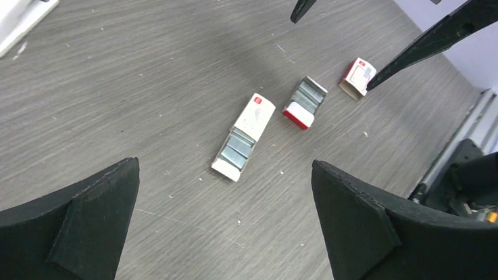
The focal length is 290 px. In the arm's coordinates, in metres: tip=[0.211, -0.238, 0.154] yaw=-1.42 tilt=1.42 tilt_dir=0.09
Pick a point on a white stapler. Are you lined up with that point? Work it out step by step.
White stapler: at (9, 4)
Spot straight below the gripper: (170, 224)
Offset right in the picture ≈ -0.169 m
Offset up in the picture ≈ 0.165 m
Picture right, in the arm's axes = (cos(yaw), sin(yaw)) = (cos(-1.42), sin(-1.42)) = (0.150, -0.989)
Picture up, in the arm's axes = (-sin(yaw), cos(yaw)) = (0.989, 0.150)
Move = offset right · picture right + offset up · picture up = -0.169 · (0.150, -0.989) + 0.165 · (0.989, 0.150) = (0.138, 0.192) m
New position = tip + move = (0.211, -0.238) + (0.138, 0.192) = (0.349, -0.046) m
Distance to move = √(0.138² + 0.192²) = 0.236 m
Lined up (within 0.02 m)? 0.236 ≥ 0.02, so no
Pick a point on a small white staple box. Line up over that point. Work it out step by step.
Small white staple box: at (234, 154)
Spot straight below the gripper: (170, 224)
Offset right in the picture ≈ 0.056 m
Offset up in the picture ≈ 0.072 m
Picture right, in the arm's axes = (cos(yaw), sin(yaw)) = (cos(-1.42), sin(-1.42)) = (0.150, -0.989)
Picture up, in the arm's axes = (-sin(yaw), cos(yaw)) = (0.989, 0.150)
Move = offset right · picture right + offset up · picture up = 0.056 · (0.150, -0.989) + 0.072 · (0.989, 0.150) = (0.080, -0.045) m
New position = tip + move = (0.211, -0.238) + (0.080, -0.045) = (0.291, -0.283) m
Distance to move = √(0.080² + (-0.045)²) = 0.092 m
Already lined up (within 0.02 m)? 0.092 ≥ 0.02, so no
